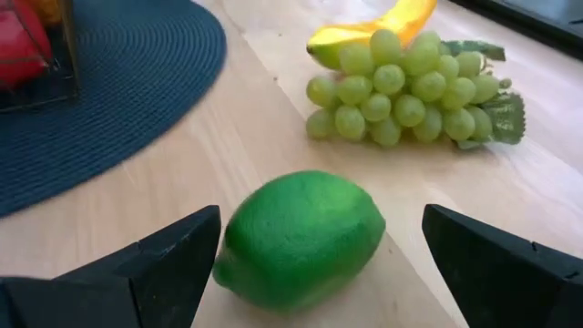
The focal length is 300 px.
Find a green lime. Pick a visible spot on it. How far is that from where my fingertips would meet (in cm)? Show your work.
Where the fingertips would meet: pixel (321, 215), depth ≈ 10.9 cm
Green lime: pixel (301, 234), depth ≈ 9.6 cm
Ahead = object depth - fingertip depth = 9.6 - 10.9 = -1.3 cm
Right of the fingertips ≈ -0.8 cm
Down from the fingertips ≈ 0.4 cm
Total distance = √(ahead² + right² + down²) = √((-1.3)² + (-0.8)² + 0.4²) = 1.6 cm
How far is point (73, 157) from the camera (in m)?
0.169
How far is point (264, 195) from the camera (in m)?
0.110
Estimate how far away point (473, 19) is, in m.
0.357
